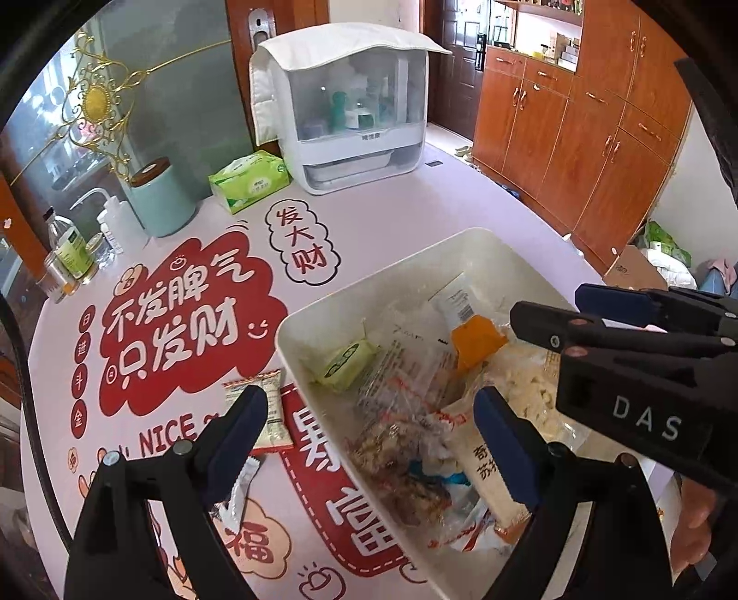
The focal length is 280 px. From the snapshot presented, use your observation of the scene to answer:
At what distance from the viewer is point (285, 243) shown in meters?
0.388

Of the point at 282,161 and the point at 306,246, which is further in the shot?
the point at 282,161

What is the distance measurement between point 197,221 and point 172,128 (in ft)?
0.700

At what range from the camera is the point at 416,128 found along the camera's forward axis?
40.7 cm

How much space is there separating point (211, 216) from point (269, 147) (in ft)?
0.570

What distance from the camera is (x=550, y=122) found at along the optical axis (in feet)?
3.641

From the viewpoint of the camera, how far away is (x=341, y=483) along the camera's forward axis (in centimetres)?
21.6

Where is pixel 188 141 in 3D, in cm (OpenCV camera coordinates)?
(-35.6, -34.3, 40.6)

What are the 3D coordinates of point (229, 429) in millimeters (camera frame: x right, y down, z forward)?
(-45, 38, 79)

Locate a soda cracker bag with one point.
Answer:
[489,466]

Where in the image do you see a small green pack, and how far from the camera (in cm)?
(345, 364), 24.3 cm

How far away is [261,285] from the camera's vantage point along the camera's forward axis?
0.346 metres

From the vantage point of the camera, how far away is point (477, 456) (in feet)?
0.580

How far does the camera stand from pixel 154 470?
0.055 meters

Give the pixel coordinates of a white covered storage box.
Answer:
(354, 110)

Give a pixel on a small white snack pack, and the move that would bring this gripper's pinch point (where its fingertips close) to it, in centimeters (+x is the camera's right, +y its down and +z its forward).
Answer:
(274,422), offset (-8.4, 6.4, 10.4)

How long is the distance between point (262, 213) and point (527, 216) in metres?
0.462

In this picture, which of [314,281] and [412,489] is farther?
[314,281]

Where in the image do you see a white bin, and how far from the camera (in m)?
(295, 332), 0.225 m

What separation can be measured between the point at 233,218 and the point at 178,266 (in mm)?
127

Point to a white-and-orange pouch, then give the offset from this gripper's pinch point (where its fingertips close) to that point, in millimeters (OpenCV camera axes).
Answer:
(475, 332), offset (91, -19, 93)

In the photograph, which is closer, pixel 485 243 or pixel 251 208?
pixel 485 243

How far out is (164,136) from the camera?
36.6 centimetres
